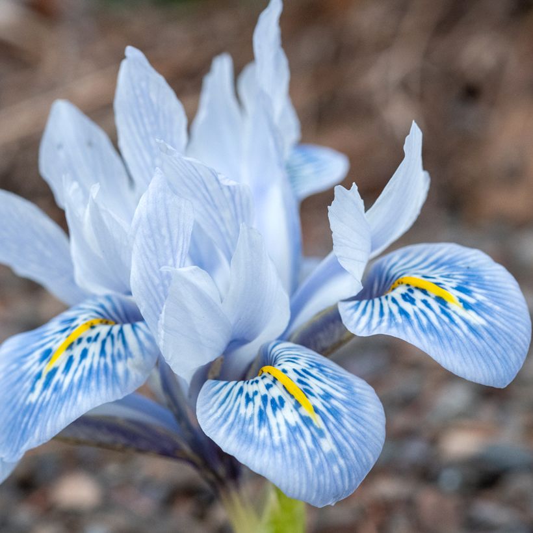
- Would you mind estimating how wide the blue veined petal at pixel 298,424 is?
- about 1 in
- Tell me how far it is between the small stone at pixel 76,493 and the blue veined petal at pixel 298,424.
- about 5 in
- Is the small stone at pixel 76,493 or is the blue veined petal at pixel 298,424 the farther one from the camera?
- the small stone
